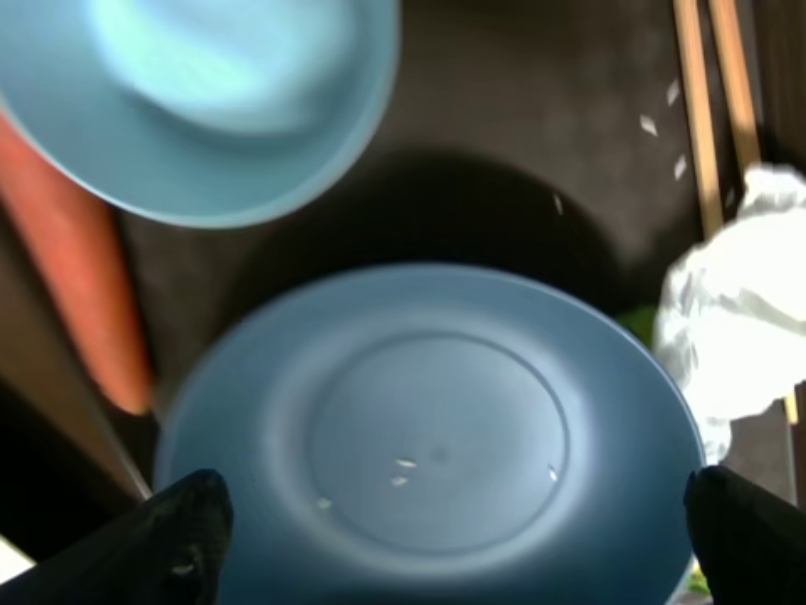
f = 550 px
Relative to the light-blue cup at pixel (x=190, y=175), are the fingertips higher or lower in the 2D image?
lower

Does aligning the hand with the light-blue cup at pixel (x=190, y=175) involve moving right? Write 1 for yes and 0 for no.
0

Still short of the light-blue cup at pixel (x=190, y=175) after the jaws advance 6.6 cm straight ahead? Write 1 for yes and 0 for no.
1

